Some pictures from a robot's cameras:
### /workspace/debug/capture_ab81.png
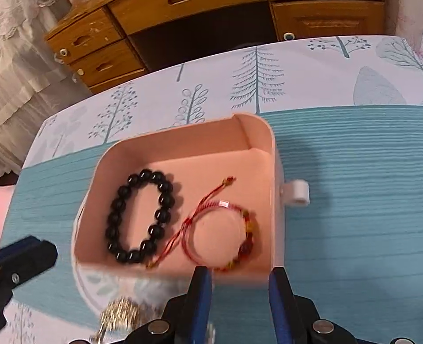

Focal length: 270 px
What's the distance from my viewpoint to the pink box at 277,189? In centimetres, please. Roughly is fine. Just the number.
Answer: 18
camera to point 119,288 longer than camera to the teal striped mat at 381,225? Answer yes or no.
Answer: Yes
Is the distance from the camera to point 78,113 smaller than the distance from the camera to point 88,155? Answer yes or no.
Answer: No
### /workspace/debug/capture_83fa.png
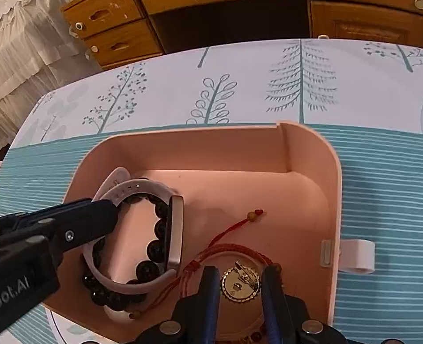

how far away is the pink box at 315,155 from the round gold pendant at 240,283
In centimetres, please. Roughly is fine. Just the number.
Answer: 9
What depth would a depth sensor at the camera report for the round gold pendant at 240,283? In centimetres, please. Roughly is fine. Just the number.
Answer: 15
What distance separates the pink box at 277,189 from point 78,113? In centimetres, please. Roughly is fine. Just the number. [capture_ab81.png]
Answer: 41
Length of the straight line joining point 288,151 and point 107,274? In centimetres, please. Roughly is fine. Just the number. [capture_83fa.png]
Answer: 15
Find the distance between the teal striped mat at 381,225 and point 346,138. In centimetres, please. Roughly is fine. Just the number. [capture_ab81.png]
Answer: 9
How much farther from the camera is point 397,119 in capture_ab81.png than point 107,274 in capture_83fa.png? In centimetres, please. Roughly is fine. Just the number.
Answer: 4
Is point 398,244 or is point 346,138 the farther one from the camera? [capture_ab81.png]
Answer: point 346,138
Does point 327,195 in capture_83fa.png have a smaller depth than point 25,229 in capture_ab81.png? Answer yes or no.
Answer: Yes
